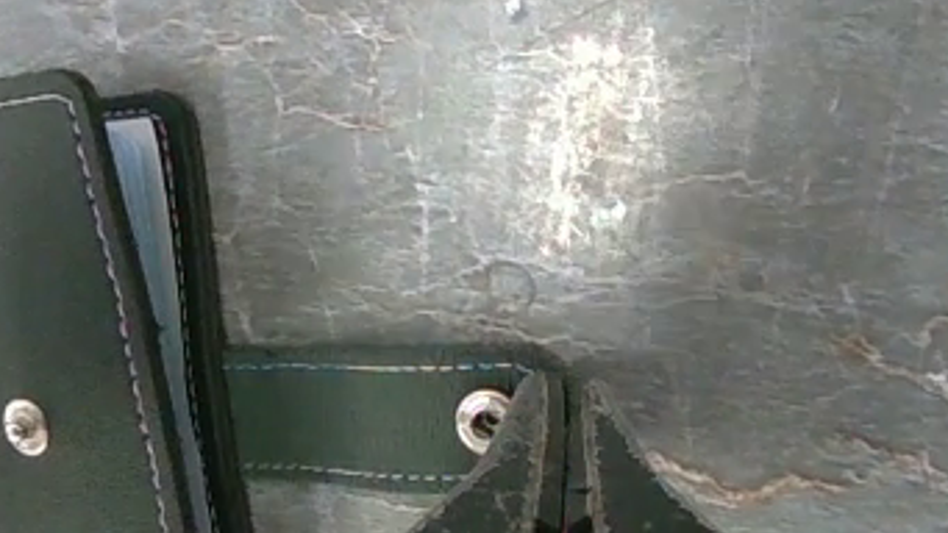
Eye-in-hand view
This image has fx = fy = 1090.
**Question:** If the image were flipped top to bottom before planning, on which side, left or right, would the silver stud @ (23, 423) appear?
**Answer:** Left

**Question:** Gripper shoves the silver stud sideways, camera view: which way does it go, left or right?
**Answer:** Left

